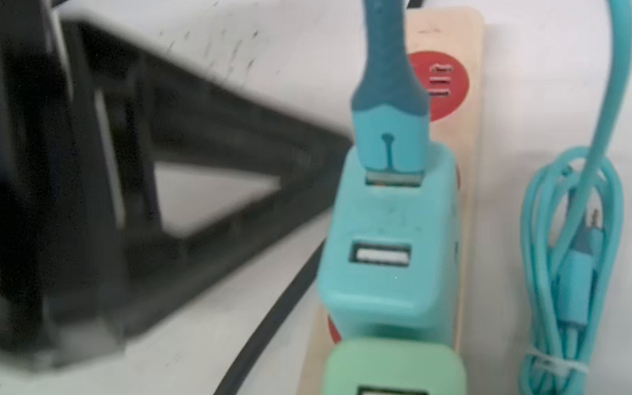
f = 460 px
Depth estimate for pixel (136, 52), please. Answer in a sentence. Relative to the camera, pixel (136, 52) sits at a depth of 12.4 cm.
Determine the additional camera distance of pixel (485, 53) over pixel (100, 279). Answer in a sentence. In this image, pixel (485, 53) is behind pixel (100, 279) by roughly 13.2 cm.
Estimate the distance from the camera to pixel (370, 45). Answer in a sentence. Seen from the camera, pixel (370, 45) lies at a depth of 8.2 cm.
From the camera's viewpoint, is pixel (147, 190) closer in than pixel (527, 1)? yes
Depth reading at pixel (370, 53)? Tell me briefly. From the lens, pixel (370, 53) is about 8.2 cm away.
Quick check: how far is pixel (147, 190) from pixel (136, 52)? Answer in a sentence. The direct distance between pixel (147, 190) and pixel (136, 52) works out to 3.4 cm.
How far is pixel (527, 1) from pixel (485, 53)? Tell me briefly. From pixel (527, 1) to pixel (485, 53) it is 3.9 cm.
